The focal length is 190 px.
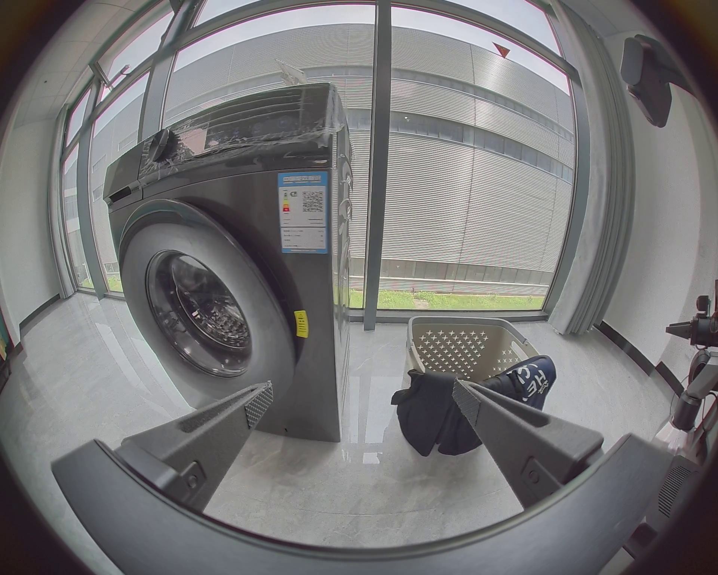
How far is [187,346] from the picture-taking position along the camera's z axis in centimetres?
38.6

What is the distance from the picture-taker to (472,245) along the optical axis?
1.056m

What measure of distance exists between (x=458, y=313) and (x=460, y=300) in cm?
8.6

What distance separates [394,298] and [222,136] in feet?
3.709

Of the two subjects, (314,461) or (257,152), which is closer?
(257,152)

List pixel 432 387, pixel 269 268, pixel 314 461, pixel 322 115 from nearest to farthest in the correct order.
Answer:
pixel 322 115 → pixel 269 268 → pixel 432 387 → pixel 314 461

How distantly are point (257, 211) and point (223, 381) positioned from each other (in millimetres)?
396

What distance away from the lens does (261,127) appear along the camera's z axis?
7.45 inches

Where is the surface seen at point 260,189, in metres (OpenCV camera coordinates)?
(-0.131, -0.132, 0.228)

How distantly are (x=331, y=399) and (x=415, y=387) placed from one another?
18.8 centimetres

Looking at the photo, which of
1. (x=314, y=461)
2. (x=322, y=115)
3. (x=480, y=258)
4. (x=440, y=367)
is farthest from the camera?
(x=480, y=258)

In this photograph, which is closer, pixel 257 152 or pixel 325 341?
pixel 257 152

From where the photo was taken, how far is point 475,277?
114.2 centimetres

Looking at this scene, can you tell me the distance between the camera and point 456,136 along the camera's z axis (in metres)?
0.801

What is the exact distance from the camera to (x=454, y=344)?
621 mm

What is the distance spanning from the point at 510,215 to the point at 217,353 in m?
1.546

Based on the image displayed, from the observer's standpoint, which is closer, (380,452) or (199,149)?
(199,149)

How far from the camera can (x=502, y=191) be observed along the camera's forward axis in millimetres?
914

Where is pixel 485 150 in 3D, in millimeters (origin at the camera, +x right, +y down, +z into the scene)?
(710, -760, 822)

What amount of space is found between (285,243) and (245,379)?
1.006 ft

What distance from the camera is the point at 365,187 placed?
2.910 feet

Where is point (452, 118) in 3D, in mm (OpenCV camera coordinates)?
(499, -890, 759)

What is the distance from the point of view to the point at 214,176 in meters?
0.217
